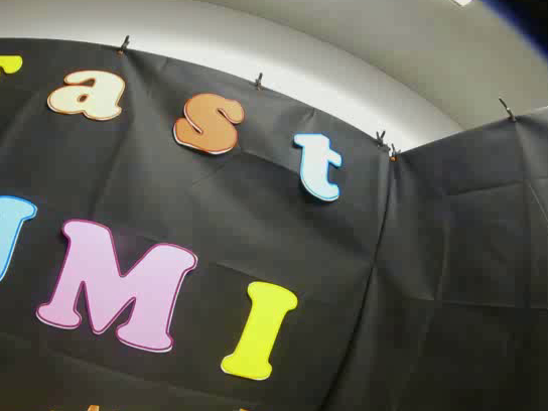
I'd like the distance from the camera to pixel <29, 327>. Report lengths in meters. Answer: 0.543
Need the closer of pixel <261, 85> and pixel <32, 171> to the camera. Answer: pixel <32, 171>
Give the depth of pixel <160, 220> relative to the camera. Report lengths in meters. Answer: 0.779
